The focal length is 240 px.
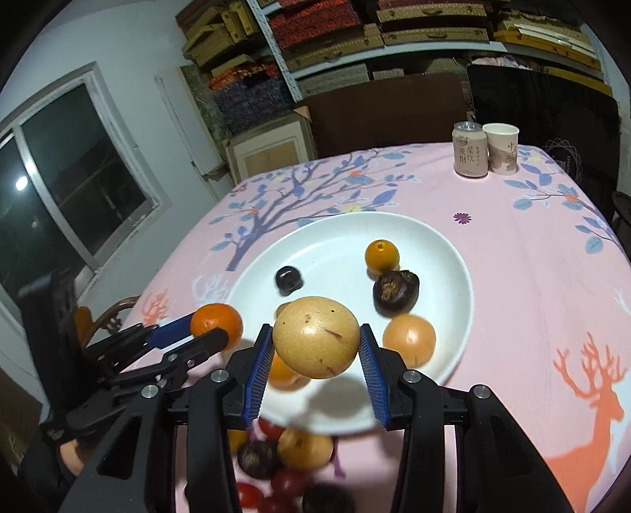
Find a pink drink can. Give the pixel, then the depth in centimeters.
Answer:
(469, 148), 30.7 centimeters

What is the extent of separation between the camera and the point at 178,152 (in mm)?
1205

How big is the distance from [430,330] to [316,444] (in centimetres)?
12.0

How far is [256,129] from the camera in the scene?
4.280ft

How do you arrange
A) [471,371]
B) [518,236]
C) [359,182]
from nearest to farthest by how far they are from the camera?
[471,371], [518,236], [359,182]

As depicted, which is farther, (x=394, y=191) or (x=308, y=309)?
(x=394, y=191)

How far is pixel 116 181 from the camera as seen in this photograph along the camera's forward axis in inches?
39.16

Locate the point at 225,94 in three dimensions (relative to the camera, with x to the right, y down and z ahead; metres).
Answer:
(-0.630, -1.196, 1.259)

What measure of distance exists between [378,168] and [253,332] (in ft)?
1.298

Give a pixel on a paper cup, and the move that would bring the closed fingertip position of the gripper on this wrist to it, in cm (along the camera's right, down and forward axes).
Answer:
(501, 148), offset (31.2, -24.0, 15.5)

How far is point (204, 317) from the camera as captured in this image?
7.19 inches

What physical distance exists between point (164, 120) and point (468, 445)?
5.590 ft

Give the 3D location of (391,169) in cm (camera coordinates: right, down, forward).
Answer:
(14.7, -19.8, 44.0)

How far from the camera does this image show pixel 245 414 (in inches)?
2.41

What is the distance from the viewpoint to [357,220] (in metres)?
0.306

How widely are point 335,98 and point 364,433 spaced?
135.1 cm

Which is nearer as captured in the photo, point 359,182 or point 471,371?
point 471,371

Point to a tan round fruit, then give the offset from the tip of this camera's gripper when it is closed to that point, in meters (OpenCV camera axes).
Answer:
(315, 336), offset (-0.002, -0.007, -0.027)

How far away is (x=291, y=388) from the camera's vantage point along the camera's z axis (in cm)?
19.9

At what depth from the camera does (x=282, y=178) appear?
59.0 centimetres
